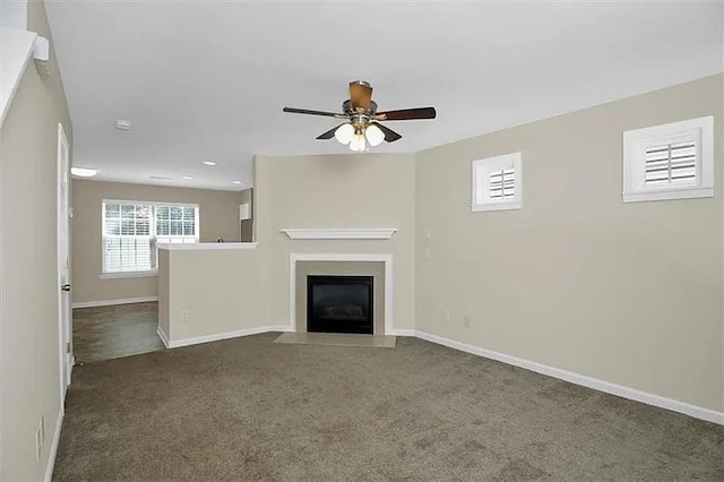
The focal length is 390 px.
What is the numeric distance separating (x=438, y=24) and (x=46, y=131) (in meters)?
2.24

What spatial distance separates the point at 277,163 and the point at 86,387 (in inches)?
128

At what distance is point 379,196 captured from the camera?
5.10 meters

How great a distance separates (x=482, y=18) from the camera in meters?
2.04

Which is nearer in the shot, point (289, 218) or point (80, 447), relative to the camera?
point (80, 447)

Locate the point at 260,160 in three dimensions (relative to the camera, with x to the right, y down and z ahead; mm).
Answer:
(-1370, -1094, 5266)

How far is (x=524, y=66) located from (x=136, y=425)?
3.57 meters

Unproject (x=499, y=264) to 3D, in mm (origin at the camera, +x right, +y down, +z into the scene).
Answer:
(1441, 243, 4082)

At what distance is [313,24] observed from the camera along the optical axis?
2086mm

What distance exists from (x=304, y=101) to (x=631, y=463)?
3321 mm

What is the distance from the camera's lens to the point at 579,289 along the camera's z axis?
343 centimetres

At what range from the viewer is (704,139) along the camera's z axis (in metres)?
2.72

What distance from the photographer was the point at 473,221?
14.2 ft

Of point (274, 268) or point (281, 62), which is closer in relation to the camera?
point (281, 62)

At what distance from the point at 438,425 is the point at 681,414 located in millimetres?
1796

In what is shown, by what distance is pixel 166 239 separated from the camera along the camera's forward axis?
816cm

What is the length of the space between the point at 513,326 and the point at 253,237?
3.43m

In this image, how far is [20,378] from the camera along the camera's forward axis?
5.00 feet

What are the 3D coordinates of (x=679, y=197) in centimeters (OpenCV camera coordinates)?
(231, -32, 283)

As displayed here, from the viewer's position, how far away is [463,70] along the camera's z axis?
8.75 ft

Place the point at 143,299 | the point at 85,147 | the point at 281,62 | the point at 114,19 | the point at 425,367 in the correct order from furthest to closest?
the point at 143,299
the point at 85,147
the point at 425,367
the point at 281,62
the point at 114,19

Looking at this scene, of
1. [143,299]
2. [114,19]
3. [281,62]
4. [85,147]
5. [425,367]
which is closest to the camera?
[114,19]
